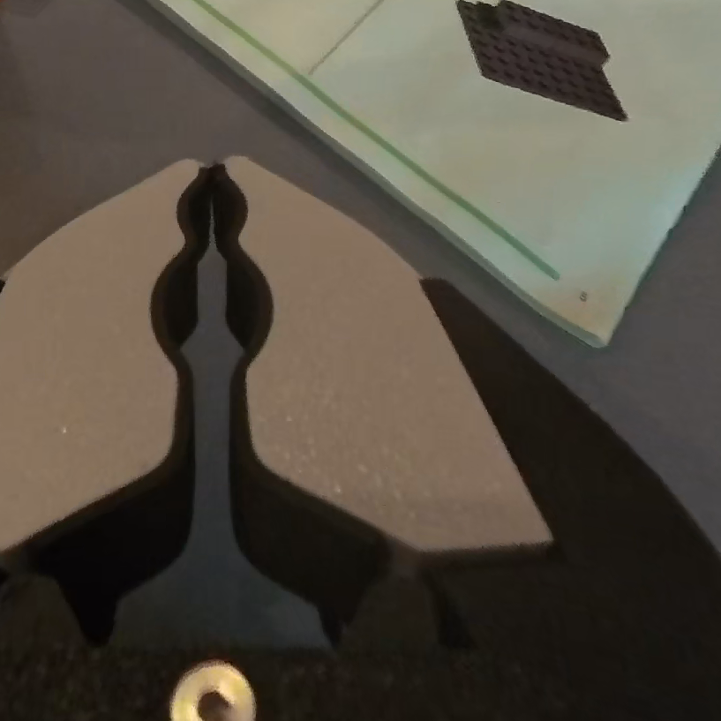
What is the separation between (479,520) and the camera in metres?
0.07

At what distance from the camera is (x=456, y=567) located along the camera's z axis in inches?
2.78

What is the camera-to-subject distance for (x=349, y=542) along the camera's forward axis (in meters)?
0.07

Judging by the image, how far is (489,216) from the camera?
0.19 m

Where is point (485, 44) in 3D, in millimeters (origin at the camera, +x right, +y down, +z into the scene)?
(35, -90, 201)

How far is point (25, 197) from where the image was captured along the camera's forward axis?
0.15 m

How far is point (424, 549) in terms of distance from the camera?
71mm

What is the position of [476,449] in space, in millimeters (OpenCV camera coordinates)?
(11, 8, 80)

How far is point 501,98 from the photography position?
19.9 cm

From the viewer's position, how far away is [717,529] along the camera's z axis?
7.55 inches

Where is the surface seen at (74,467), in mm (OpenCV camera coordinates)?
(-29, 11, 70)

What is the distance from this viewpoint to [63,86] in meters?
0.16
